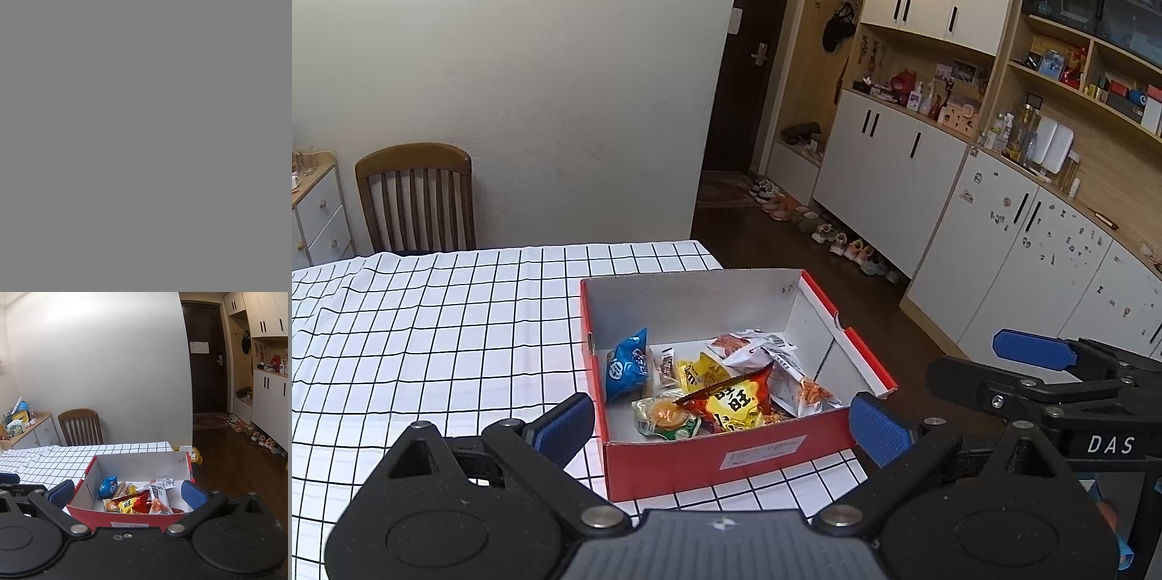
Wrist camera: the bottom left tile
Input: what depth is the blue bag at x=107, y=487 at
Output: approximately 17.7 inches
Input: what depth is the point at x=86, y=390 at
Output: approximately 52.3 inches
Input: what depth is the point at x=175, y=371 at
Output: approximately 49.3 inches
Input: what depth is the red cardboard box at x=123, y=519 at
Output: approximately 11.6 inches
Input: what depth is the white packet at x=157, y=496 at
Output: approximately 13.6 inches
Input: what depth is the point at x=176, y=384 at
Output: approximately 51.1 inches
